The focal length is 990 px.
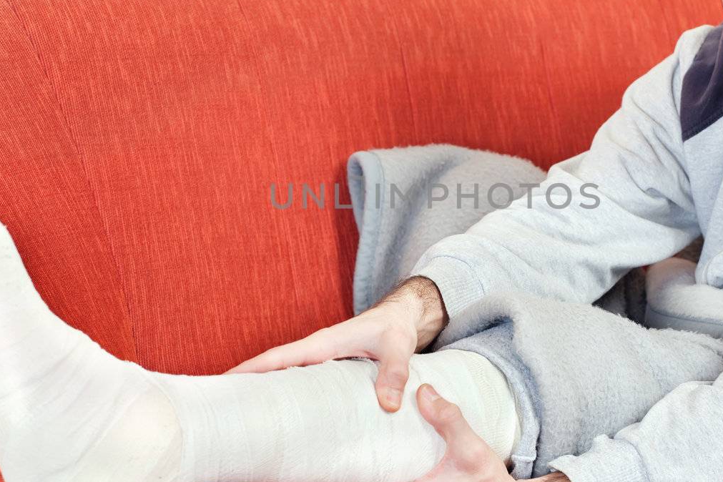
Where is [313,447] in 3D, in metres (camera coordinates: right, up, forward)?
(-0.04, -0.18, 0.88)

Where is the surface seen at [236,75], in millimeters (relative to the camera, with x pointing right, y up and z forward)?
(-153, 203, 1217)

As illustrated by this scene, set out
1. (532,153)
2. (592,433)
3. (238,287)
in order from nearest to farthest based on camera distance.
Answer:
(592,433), (238,287), (532,153)

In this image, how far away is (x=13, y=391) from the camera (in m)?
0.79

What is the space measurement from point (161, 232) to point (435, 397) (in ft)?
1.32

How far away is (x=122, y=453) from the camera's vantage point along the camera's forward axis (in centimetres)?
81

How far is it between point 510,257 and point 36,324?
589 millimetres

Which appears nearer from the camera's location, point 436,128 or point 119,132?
point 119,132

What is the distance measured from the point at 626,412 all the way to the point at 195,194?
0.55 meters

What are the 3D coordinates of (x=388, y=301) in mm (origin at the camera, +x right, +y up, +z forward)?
(31, -68, 1125)

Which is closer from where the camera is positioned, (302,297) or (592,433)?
(592,433)

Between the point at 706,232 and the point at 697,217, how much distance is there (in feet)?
0.19

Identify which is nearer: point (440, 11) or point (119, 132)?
point (119, 132)

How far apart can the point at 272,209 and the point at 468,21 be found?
42 centimetres

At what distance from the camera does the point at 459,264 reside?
1169 mm

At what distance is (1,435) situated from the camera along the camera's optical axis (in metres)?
0.80

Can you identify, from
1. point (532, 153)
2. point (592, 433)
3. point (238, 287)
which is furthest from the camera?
point (532, 153)

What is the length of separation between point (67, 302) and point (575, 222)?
622 mm

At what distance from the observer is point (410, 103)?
1349 mm

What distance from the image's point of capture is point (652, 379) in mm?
1041

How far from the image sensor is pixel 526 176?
4.44ft

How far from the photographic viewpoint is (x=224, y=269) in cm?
119

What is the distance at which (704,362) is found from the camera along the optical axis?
1.08 m
